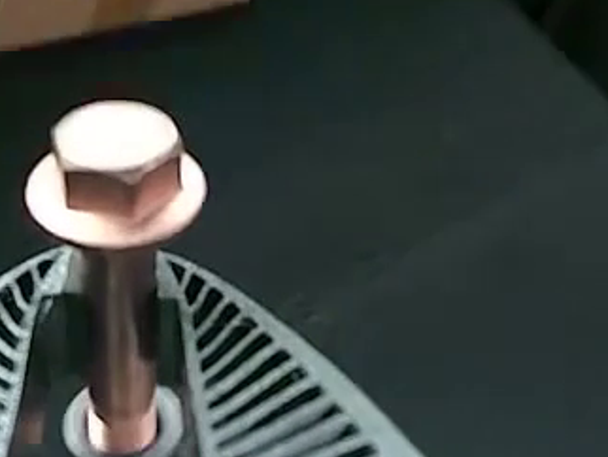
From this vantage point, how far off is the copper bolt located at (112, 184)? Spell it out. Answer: Ten centimetres.
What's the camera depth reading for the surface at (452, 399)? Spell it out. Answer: Forty-four centimetres.
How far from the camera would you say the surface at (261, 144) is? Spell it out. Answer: Forty-eight centimetres.
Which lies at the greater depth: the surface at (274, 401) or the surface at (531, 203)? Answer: The surface at (531, 203).
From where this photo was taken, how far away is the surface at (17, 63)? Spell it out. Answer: Forty-three centimetres.
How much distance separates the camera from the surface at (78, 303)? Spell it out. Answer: Twelve centimetres.
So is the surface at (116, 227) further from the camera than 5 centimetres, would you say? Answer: Yes.
